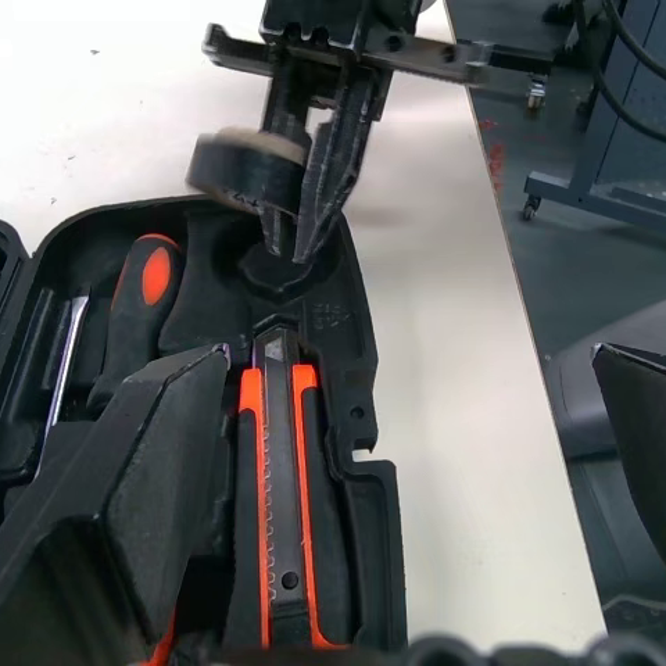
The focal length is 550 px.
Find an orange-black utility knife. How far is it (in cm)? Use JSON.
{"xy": [278, 512], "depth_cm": 17.2}
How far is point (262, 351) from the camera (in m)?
0.213
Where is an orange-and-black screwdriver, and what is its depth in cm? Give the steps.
Position in the image: (139, 299)
Opposite edges: (109, 317), (158, 333)
Size in the image = √((158 − 109)² + (333 − 317)²) = 52 px
Physical size ≈ 2.1 cm
Distance from the camera = focal length × physical size ÷ size in the image = 550 × 2.1 ÷ 52 = 22.2 cm
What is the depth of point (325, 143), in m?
0.194
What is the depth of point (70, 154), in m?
0.319
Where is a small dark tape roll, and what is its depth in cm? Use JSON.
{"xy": [239, 164], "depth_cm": 19.9}
